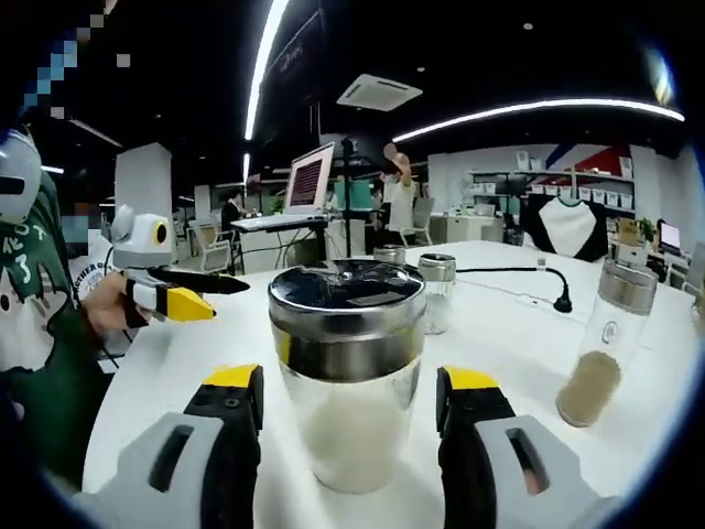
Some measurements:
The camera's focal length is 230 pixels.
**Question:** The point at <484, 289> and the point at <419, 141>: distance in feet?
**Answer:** 20

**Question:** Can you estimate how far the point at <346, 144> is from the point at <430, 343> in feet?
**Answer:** 6

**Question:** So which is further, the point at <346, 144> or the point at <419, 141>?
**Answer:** point at <419, 141>

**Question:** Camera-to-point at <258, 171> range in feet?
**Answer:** 15

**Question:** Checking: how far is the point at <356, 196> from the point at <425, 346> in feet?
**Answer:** 6

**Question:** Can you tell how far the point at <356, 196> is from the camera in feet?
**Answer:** 6

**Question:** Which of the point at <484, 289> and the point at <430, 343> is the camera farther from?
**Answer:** point at <484, 289>

